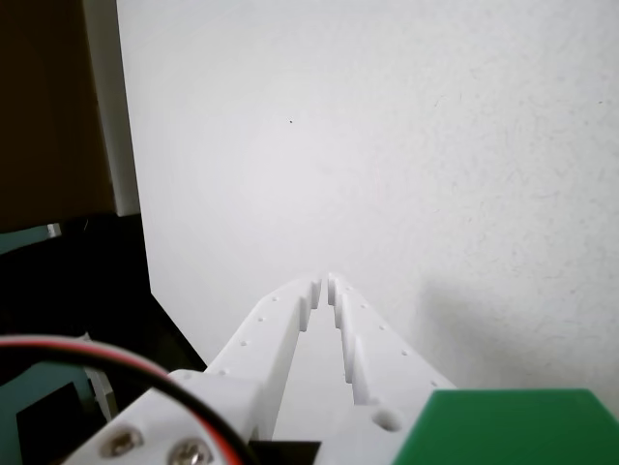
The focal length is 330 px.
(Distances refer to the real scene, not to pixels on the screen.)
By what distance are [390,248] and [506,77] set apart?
0.253ft

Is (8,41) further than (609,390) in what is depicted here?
Yes

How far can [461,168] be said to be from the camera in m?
0.120

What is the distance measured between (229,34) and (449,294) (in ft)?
0.612

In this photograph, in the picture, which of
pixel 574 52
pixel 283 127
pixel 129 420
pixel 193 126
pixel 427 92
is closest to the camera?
pixel 129 420

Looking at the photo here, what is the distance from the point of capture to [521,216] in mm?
110

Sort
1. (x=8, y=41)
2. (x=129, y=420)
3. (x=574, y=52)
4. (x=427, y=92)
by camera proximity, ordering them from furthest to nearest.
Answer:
1. (x=8, y=41)
2. (x=427, y=92)
3. (x=574, y=52)
4. (x=129, y=420)

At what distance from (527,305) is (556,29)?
0.277ft

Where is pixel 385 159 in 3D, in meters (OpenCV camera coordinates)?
(0.033, -0.033, 0.143)

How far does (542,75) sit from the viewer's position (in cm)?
9.6

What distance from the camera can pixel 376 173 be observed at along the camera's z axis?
0.148 metres

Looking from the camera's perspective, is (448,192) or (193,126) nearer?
(448,192)

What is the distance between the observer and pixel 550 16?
91 mm

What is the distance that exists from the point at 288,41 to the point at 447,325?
152 millimetres

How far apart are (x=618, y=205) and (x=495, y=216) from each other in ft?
0.107

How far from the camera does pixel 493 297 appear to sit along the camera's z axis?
0.405ft

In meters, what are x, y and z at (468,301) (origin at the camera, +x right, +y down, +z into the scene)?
(0.063, 0.025, 0.131)

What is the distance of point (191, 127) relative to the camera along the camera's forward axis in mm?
265

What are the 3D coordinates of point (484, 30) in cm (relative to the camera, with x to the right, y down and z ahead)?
(5.5, -6.4, 10.4)

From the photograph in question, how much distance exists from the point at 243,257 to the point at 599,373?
0.682ft

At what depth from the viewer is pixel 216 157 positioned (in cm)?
24.7

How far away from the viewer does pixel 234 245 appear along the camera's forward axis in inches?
10.25
